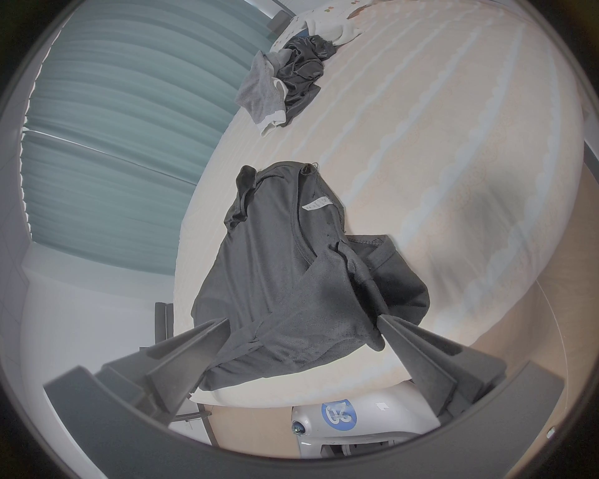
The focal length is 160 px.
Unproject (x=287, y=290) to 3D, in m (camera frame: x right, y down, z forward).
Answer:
(-0.015, 0.067, 0.208)

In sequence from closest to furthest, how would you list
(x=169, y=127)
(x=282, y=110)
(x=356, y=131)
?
(x=356, y=131) < (x=282, y=110) < (x=169, y=127)

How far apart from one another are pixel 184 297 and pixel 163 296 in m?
1.923

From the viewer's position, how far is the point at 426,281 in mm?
109

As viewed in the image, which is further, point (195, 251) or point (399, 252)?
point (195, 251)

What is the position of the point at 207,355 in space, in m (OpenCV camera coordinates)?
(-0.048, 0.061, 0.067)

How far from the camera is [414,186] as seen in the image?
128 mm

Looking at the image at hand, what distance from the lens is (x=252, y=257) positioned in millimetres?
288

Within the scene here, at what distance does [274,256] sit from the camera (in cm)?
24.2

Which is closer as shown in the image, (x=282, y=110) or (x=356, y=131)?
(x=356, y=131)

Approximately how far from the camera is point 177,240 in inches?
72.77

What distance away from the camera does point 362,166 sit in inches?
6.81

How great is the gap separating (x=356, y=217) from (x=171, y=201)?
2.000m

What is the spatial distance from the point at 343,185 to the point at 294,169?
86mm

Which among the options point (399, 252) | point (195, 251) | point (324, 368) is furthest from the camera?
point (195, 251)

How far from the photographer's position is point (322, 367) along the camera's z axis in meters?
0.157

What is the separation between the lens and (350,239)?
0.162 metres

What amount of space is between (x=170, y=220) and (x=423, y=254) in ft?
7.304

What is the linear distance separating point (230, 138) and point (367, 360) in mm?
971

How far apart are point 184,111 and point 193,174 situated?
621 mm

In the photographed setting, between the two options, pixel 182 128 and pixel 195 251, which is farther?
pixel 182 128

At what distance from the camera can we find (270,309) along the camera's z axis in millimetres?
223

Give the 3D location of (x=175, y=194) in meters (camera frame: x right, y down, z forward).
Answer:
(-1.331, -0.479, 1.442)
